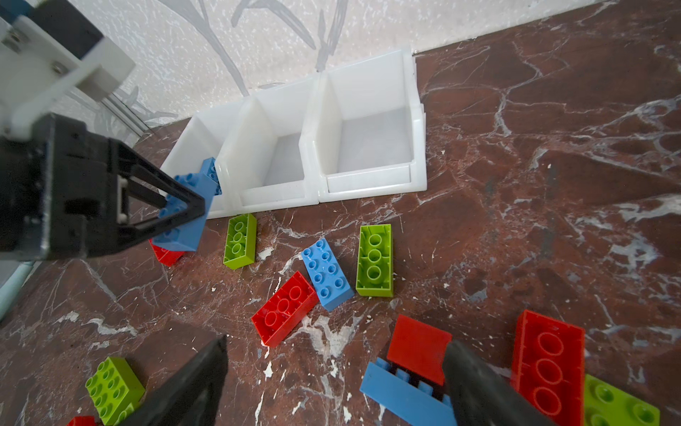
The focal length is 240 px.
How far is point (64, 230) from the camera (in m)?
0.113
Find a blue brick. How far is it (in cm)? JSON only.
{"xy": [181, 238], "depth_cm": 20.2}
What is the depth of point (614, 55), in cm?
28.7
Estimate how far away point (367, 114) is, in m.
0.378
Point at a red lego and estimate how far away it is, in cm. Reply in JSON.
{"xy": [547, 370], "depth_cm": 15.3}
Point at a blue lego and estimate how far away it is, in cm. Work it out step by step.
Pixel: (334, 291)
Edges: (310, 246), (340, 303)
Size in pixels = sqrt((340 - 310)^2 + (303 - 246)^2) = 64 px
Actual size: about 6.5 cm
Depth = focal length * actual size / size in pixels = 240 * 6.5 / 64 = 24.4 cm
